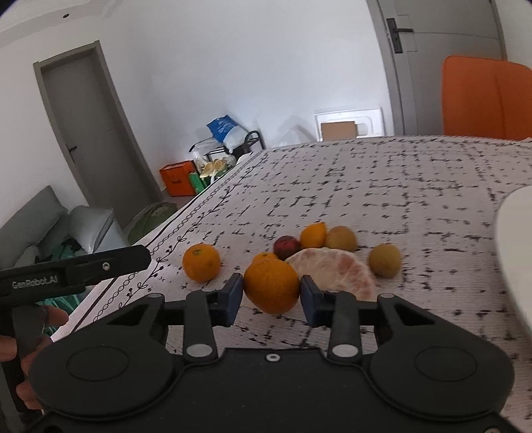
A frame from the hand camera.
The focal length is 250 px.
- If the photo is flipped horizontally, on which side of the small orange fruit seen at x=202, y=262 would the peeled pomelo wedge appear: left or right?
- left
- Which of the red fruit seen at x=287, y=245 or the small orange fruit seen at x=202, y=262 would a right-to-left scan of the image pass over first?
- the red fruit
